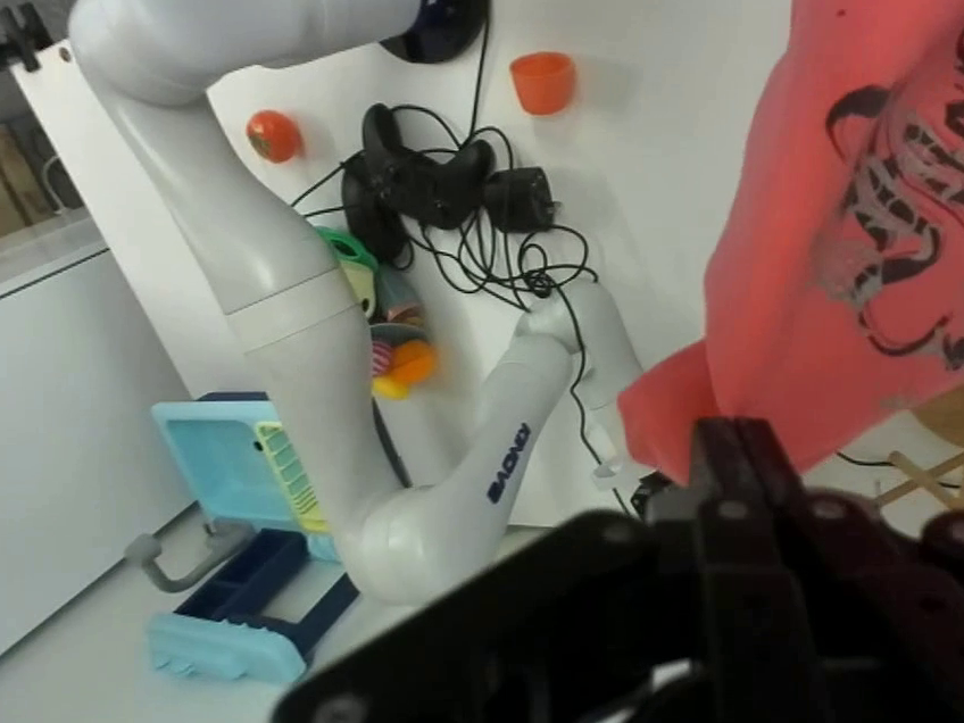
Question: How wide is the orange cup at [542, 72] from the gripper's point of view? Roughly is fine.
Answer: Somewhere near 2 in.

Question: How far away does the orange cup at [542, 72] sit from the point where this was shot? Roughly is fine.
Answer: I'd estimate 30 in.

